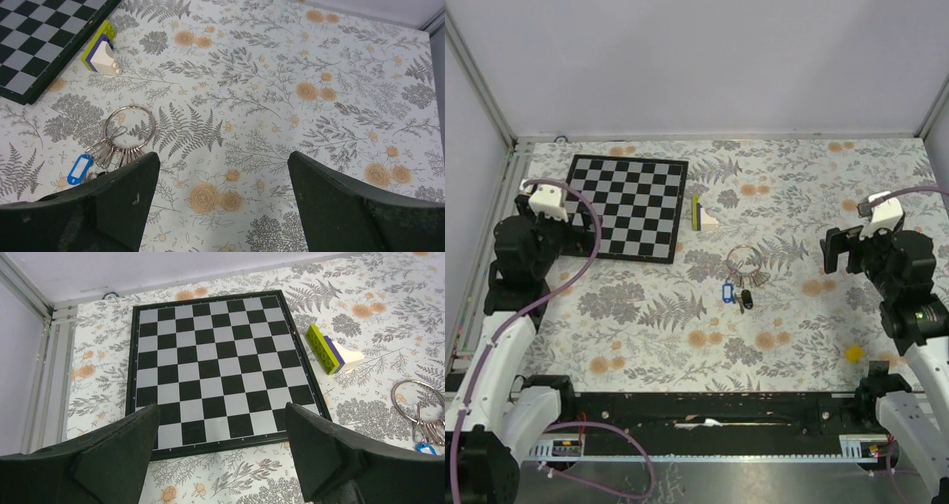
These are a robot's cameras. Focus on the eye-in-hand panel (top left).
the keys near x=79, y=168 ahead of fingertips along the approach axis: 4 inches
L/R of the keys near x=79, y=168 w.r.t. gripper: Left
